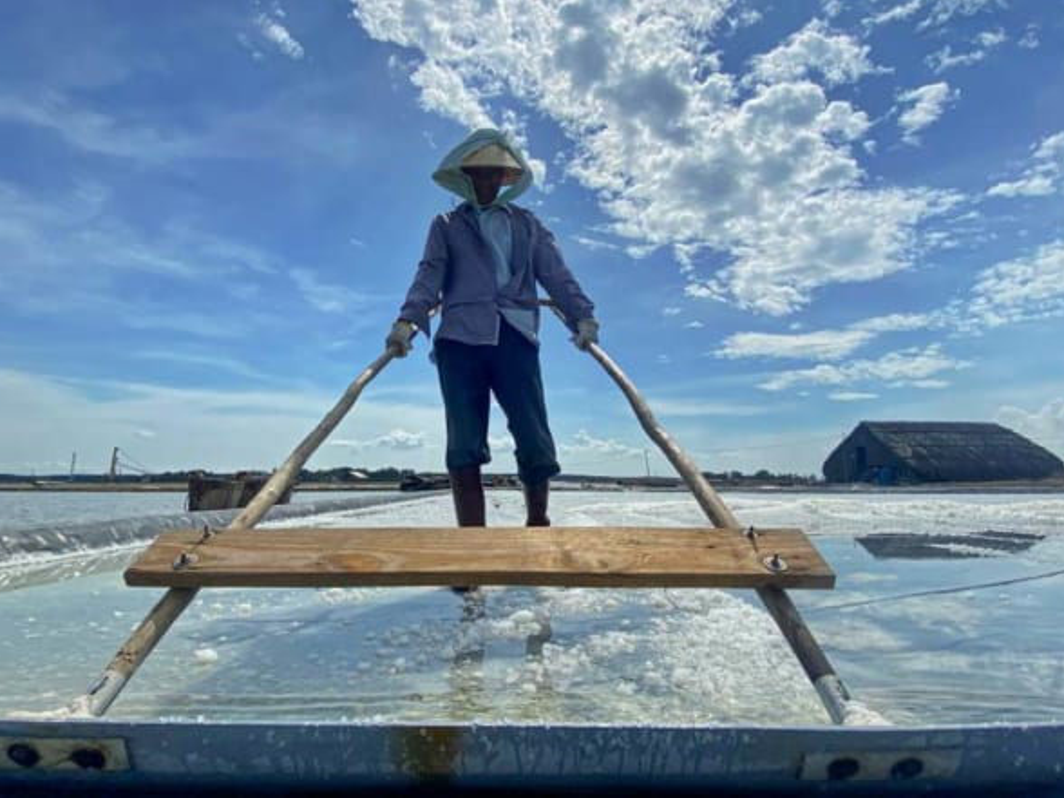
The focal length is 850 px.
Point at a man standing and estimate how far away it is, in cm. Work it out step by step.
Position in the image: (493, 317)
Edges: (485, 129), (485, 523)
Apparent size = 523 − 129 = 394 px
Physical size ≈ 148.5 cm
Distance = focal length × physical size / apparent size = 850 × 148.5 / 394 = 320.4 cm
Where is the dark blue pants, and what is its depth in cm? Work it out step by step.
Position in the image: (511, 397)
Edges: (464, 342), (532, 484)
Apparent size = √((532 − 464)² + (484 − 342)²) = 157 px
Physical size ≈ 58.7 cm
Distance = focal length × physical size / apparent size = 850 × 58.7 / 157 = 317.8 cm
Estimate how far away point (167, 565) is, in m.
1.829
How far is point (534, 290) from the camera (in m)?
3.334
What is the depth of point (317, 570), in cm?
179.6
